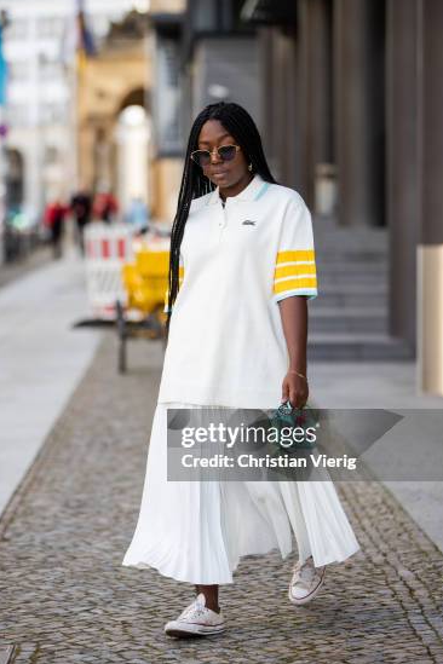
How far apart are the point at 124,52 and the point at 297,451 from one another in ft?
233

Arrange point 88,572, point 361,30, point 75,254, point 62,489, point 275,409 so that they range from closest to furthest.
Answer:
point 275,409
point 88,572
point 62,489
point 361,30
point 75,254

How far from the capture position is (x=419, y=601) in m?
6.26

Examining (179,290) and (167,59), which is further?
(167,59)

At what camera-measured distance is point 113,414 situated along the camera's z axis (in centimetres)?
1236

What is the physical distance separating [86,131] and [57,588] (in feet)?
237

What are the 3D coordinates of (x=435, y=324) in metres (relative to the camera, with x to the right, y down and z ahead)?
(1.62, -0.05, 13.12)

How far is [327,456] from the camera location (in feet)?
18.7

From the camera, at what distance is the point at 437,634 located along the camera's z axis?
5.76 metres

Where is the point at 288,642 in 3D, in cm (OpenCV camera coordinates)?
(22, 102, 569)

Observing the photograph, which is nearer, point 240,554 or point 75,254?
point 240,554

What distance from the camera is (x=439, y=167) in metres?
13.1

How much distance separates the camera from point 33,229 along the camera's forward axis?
59146 mm

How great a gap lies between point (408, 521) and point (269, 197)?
8.86ft

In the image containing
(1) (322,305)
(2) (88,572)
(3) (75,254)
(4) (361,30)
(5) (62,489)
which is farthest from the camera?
(3) (75,254)

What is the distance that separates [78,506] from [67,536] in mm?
783

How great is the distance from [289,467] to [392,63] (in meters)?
11.6

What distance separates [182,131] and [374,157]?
27.3 m

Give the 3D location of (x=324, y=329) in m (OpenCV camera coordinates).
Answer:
(1.04, -0.02, 17.39)

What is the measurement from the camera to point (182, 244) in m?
5.70

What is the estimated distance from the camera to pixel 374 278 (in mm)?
19369

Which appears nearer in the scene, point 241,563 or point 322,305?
point 241,563

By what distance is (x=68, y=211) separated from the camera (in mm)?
57641
